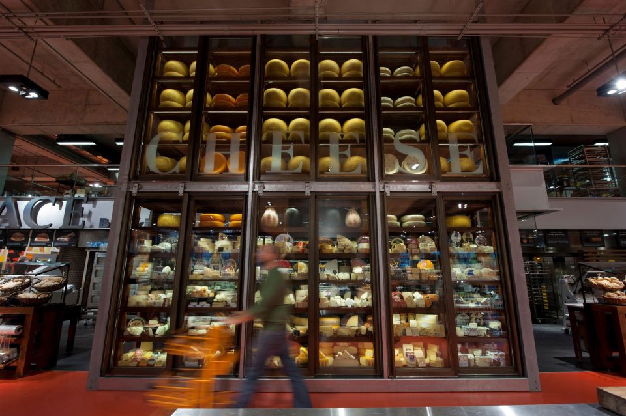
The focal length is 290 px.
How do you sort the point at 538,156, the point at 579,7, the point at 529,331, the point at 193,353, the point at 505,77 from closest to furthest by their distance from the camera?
the point at 193,353 < the point at 529,331 < the point at 579,7 < the point at 505,77 < the point at 538,156

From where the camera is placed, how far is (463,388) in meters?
3.81

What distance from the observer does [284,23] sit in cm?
514

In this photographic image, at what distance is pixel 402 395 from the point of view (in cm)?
371

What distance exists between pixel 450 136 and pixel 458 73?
127 cm

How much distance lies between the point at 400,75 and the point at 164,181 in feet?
13.9

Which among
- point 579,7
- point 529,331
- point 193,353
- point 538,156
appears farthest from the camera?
point 538,156

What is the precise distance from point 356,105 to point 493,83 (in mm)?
2257

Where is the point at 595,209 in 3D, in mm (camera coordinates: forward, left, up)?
(8359, -8018, -37)

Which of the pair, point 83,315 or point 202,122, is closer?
point 202,122

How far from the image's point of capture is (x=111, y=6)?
18.6 feet

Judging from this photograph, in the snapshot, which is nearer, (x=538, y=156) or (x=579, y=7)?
(x=579, y=7)

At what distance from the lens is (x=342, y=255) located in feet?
14.3

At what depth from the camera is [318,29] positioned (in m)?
4.86

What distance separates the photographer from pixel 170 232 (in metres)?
4.56

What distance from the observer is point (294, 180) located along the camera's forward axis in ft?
14.8

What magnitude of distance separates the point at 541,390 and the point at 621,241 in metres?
7.76

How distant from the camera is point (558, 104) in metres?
7.93

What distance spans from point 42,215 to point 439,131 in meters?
10.6

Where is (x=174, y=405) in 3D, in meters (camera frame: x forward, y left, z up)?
(2.71, 1.27, -1.82)

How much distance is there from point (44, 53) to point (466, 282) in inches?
379

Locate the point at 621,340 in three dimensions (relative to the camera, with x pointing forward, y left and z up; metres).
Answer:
(4.22, -4.42, -1.90)

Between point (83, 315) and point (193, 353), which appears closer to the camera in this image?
point (193, 353)
